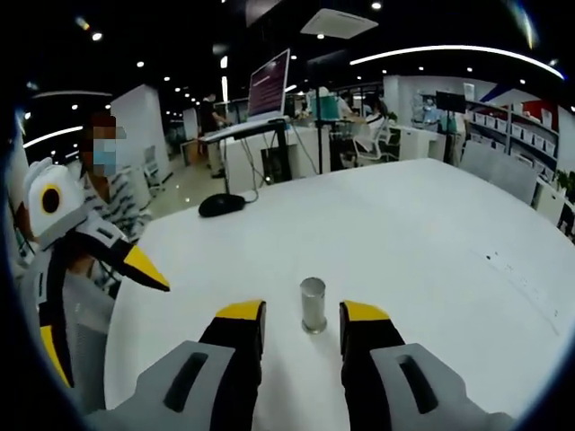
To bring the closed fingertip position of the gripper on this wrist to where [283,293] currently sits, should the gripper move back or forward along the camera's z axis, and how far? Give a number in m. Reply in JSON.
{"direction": "forward", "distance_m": 0.082}

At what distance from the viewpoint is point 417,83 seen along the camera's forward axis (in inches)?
144.34

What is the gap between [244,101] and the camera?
453.7cm

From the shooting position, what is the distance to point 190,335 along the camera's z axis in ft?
0.51

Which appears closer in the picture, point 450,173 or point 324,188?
point 324,188

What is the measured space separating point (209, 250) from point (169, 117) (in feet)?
18.03

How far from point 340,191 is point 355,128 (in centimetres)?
202.0

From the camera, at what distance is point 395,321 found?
15.7 centimetres

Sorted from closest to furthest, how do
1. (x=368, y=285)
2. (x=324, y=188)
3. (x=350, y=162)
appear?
1. (x=368, y=285)
2. (x=324, y=188)
3. (x=350, y=162)

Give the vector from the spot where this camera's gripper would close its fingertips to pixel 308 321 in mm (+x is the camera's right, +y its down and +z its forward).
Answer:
(7, 29, 27)

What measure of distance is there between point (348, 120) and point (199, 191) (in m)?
2.41

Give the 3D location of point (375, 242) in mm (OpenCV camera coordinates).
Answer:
(120, 36, 269)

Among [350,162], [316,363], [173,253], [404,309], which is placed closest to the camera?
[316,363]

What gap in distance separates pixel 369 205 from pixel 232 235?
27.5 cm

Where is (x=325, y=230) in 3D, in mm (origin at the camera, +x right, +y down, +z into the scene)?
(48, 18, 311)

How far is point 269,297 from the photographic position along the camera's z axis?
8.00 inches

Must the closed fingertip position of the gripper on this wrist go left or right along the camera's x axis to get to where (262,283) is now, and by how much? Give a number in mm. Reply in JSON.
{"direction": "left", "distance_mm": 45}

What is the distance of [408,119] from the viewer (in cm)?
445.2

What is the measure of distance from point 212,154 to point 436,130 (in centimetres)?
460.2

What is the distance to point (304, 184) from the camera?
0.50 metres

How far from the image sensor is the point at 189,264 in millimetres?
256

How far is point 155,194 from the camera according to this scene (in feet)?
9.77

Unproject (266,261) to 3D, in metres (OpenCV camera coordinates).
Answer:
(-0.042, 0.059, 0.257)

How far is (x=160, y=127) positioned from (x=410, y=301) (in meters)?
5.11

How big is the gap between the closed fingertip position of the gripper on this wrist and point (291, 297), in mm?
82

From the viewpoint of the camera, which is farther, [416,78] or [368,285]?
[416,78]
